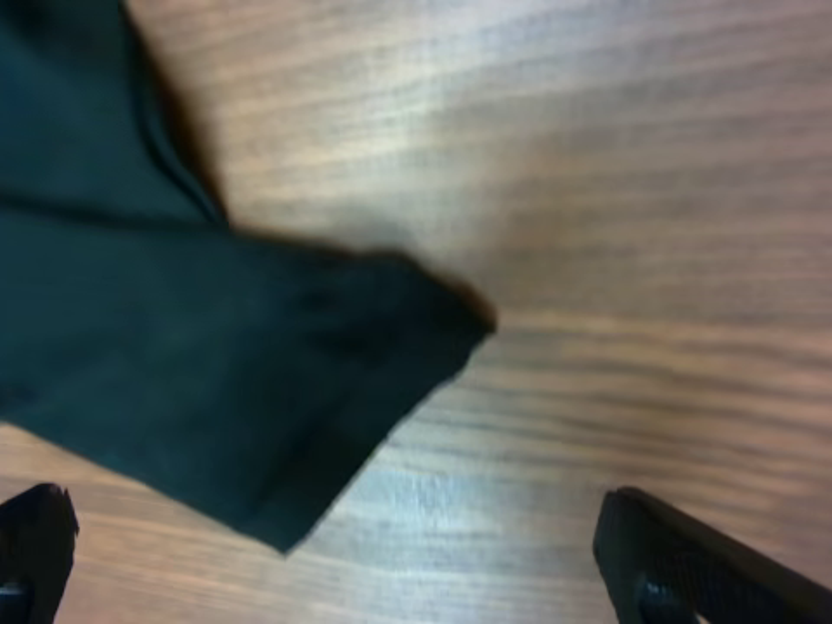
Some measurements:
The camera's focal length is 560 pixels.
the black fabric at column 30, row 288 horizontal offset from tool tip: 101 millimeters to the left.
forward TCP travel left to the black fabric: 99 millimeters.
